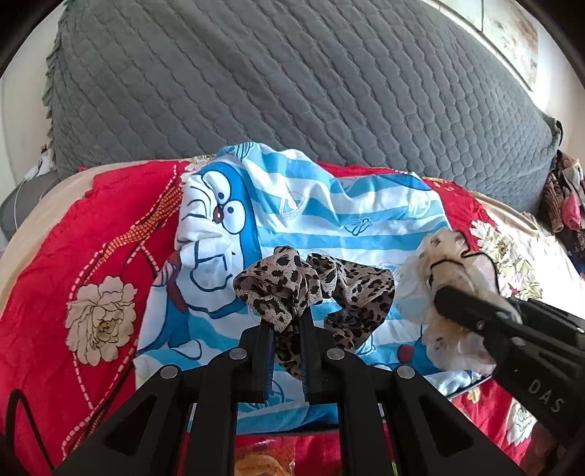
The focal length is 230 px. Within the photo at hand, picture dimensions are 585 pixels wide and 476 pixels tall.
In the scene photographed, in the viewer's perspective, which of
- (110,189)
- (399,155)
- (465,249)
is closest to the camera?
(465,249)

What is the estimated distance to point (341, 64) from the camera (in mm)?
337

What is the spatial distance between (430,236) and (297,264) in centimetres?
10.5

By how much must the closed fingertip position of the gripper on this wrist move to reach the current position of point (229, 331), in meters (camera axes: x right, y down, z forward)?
(-0.048, 0.030, 0.040)

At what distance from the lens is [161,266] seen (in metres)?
0.19

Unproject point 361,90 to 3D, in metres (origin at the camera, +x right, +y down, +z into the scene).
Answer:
(0.152, -0.340, 0.374)

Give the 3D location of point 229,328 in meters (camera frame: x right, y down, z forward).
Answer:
(-0.048, 0.063, 0.171)

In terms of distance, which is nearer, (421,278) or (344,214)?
(421,278)

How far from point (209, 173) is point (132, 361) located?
18.0 cm

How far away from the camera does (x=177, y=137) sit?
0.39 meters

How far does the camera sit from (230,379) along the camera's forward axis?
2.53 inches

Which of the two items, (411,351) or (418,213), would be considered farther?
(418,213)

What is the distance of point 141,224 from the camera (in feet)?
0.75

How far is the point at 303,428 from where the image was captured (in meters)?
0.10

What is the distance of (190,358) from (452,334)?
0.16m

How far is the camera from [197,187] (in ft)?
0.62

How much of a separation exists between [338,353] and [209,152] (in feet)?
1.51

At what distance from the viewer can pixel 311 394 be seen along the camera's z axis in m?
0.06

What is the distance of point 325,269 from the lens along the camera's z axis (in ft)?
0.39

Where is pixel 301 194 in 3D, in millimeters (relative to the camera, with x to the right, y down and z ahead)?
(13, -59, 231)

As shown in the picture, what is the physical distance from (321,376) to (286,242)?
0.612 feet

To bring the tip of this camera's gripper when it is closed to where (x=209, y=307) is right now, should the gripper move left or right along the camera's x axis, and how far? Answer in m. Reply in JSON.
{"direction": "left", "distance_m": 0.067}

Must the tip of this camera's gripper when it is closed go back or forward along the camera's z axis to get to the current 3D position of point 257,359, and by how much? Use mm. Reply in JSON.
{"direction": "back", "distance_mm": 53}

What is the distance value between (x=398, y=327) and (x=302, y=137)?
0.40 metres

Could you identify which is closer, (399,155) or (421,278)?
(421,278)

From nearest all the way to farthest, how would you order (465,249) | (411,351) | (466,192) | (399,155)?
1. (465,249)
2. (411,351)
3. (466,192)
4. (399,155)

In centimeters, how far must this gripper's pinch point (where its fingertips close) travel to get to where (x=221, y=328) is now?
7.3
